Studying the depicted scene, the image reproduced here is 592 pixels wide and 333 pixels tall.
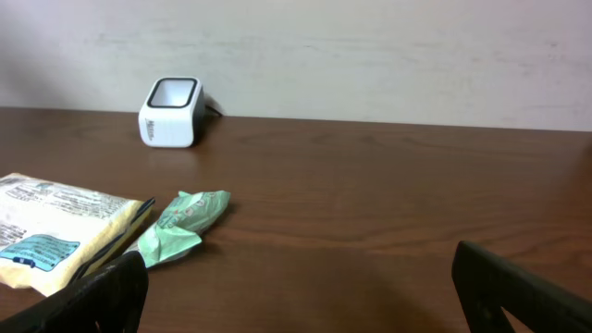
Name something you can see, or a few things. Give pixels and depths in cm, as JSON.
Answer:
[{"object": "wrapper", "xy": [183, 225], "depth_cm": 29.3}, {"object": "packet", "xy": [55, 230], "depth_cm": 28.1}, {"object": "scanner", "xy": [171, 112], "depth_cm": 46.6}]

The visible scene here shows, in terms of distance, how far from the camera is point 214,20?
0.510 metres

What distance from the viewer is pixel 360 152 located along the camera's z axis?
1.615 feet

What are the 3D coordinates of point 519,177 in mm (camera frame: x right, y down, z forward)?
(331, 17, 436)

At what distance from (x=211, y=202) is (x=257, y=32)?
33.3cm

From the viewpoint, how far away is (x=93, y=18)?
1.729 feet

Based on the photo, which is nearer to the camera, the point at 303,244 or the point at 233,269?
the point at 233,269

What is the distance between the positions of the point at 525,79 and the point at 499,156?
15.7 centimetres

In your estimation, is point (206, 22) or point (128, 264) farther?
point (206, 22)

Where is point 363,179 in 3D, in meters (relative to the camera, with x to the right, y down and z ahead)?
(0.099, 0.021, 0.425)

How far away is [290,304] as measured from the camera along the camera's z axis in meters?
0.262

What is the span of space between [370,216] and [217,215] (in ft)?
0.583

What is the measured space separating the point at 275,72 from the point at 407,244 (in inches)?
14.80

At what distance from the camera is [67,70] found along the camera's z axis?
0.585 metres

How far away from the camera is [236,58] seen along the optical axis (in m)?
0.542

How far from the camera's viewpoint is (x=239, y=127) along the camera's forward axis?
567mm

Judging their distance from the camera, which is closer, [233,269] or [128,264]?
[128,264]

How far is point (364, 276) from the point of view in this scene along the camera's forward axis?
0.288 meters
